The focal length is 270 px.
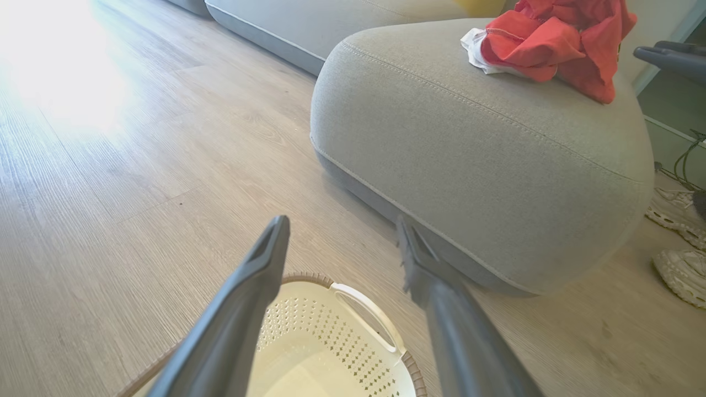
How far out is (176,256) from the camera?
1.627 feet

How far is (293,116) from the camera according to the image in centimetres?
91.1

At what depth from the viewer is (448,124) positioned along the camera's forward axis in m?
0.41

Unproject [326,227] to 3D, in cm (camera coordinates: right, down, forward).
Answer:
(-5.3, 8.3, 60.7)

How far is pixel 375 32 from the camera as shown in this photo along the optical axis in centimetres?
49.5

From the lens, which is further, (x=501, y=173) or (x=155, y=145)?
(x=155, y=145)

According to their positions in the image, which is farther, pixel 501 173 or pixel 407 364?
pixel 501 173

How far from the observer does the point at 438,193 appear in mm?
458

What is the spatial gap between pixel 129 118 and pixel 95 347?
62.6 centimetres

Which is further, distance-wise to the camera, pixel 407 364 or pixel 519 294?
pixel 519 294

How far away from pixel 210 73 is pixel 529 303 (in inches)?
48.71

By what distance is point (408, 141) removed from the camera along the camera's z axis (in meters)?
0.45

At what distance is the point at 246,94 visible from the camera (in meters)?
0.97

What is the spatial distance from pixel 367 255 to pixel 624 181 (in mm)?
424

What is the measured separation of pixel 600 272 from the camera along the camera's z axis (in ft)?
2.18

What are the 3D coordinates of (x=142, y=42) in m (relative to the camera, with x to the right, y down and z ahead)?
(-0.882, -0.632, 1.113)

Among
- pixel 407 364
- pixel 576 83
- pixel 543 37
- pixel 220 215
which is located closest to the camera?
pixel 407 364

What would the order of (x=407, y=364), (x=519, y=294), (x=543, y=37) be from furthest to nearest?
(x=519, y=294) → (x=543, y=37) → (x=407, y=364)

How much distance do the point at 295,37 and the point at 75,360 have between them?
109.9cm

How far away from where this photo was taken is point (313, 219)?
61.8cm

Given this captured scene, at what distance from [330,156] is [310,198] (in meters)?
0.13

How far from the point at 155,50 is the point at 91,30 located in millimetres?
364

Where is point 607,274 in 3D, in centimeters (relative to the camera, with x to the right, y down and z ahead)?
(66.1, 21.5, 66.5)
